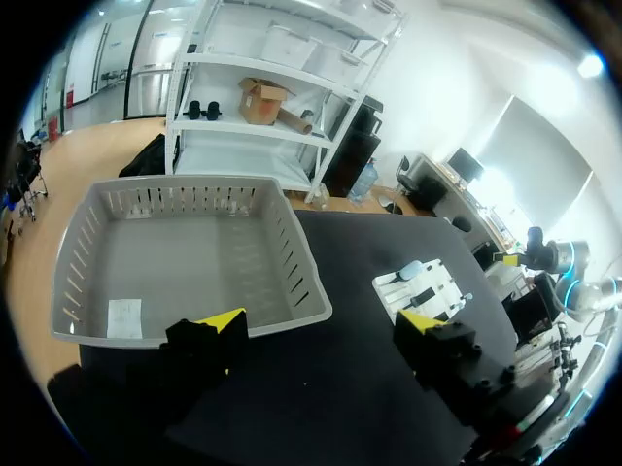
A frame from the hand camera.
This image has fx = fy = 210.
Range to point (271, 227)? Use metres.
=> Close to 0.326 m.
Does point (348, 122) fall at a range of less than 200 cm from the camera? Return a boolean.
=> true
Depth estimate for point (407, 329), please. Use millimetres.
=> Approximately 87 mm.
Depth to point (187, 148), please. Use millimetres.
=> Point (187, 148) sits about 1332 mm away.
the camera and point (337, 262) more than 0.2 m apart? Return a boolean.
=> true
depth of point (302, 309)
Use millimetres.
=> Approximately 245 mm.
